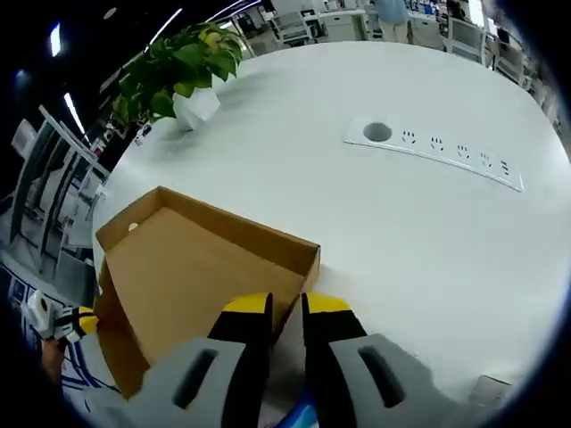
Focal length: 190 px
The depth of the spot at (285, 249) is sixteen centimetres.
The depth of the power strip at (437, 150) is seventeen centimetres.
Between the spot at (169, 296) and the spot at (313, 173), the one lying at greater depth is the spot at (313, 173).
